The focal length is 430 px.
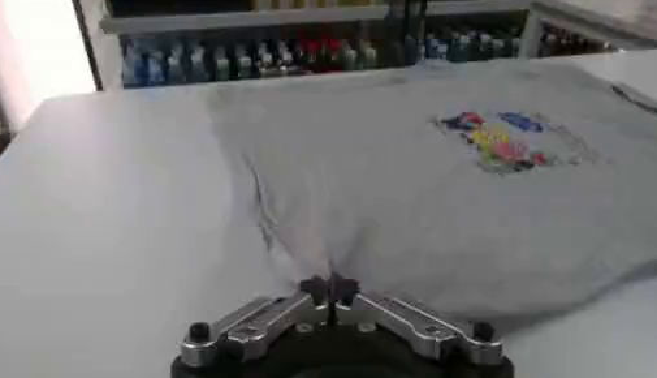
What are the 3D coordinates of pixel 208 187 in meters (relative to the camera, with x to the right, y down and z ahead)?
(-0.120, -0.002, 0.422)

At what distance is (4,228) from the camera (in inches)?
14.24

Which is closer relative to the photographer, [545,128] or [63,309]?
[63,309]

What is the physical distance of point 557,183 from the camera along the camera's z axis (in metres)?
0.444

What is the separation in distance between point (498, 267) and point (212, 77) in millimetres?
1243

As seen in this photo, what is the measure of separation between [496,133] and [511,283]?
251 millimetres

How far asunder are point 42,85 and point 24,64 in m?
0.107

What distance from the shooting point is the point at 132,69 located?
1342 mm

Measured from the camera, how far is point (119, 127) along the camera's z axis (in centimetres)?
52.2

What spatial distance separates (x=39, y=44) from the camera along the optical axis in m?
1.732

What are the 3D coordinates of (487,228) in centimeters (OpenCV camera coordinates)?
(13.6, 3.4, 38.0)

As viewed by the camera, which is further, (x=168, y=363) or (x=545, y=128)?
(x=545, y=128)

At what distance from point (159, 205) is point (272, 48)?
119.0 centimetres

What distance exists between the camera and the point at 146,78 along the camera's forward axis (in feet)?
4.377

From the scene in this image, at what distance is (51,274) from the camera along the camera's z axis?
32.0 cm

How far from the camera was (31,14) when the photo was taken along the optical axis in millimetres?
1664

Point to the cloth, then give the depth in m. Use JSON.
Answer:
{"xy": [444, 181], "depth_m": 0.441}

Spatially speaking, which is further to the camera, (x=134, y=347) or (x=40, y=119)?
(x=40, y=119)
